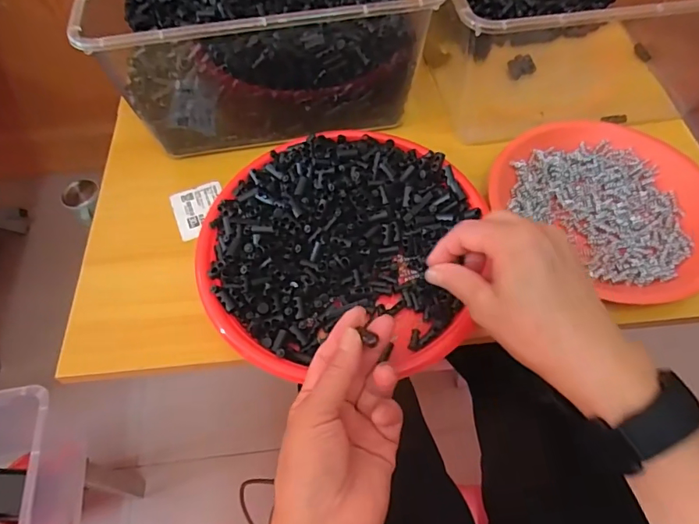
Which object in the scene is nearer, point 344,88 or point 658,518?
point 658,518

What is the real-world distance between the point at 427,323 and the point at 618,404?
0.16m

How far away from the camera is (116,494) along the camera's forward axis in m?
0.78

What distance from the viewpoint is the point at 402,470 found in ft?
1.44

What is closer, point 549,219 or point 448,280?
point 448,280

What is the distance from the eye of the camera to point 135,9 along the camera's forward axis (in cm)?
48.0

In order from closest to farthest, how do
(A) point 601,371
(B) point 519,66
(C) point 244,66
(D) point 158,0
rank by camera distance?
(A) point 601,371
(C) point 244,66
(D) point 158,0
(B) point 519,66

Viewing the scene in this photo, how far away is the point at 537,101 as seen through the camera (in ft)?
1.70

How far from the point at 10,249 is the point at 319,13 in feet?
3.37

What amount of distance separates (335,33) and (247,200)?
172 millimetres

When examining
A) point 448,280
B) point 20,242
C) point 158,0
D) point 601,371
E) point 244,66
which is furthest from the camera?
point 20,242

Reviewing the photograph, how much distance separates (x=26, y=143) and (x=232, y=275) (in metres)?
1.01

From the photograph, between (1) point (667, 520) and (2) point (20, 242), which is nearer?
(1) point (667, 520)

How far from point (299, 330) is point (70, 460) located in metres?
0.42

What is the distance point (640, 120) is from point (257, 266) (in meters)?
0.42

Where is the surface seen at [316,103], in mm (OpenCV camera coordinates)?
(-32, -152, 464)

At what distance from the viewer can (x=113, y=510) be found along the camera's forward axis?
76.3 centimetres

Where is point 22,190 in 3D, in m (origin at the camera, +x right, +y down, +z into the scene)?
(-0.752, -0.164, 1.116)

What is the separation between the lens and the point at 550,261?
0.28 m

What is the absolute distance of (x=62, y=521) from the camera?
555mm

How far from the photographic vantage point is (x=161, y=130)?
466 mm

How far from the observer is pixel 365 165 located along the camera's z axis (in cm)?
42.8

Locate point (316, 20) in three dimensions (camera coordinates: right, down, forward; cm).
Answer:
(-2.6, -18.8, 37.8)
